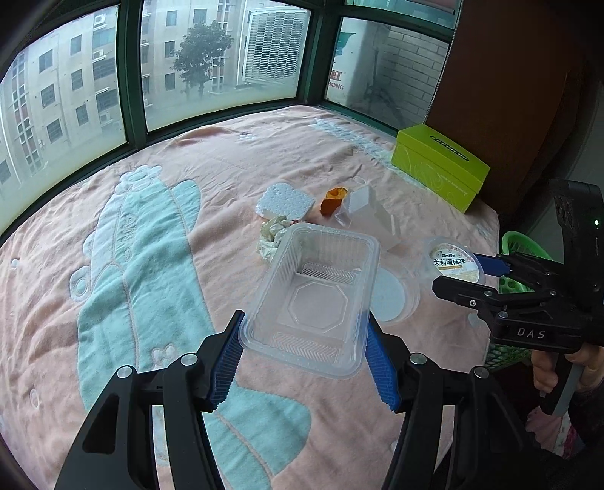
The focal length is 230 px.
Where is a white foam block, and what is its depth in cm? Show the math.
Position in the image: (279, 199)
Opposite edges: (263, 194), (305, 216)
Span in the image = √((305 − 263)² + (216 − 194)²) = 47 px
True span ≈ 6.1 cm
Distance from the camera = focal length × true span / span in the image = 230 × 6.1 / 47 = 29.9 cm
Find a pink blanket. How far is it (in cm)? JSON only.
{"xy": [311, 148], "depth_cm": 45.8}
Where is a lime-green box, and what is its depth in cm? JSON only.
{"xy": [433, 159], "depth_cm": 38.6}
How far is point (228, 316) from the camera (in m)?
0.210
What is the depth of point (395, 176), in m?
0.433
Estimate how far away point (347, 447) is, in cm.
14.3
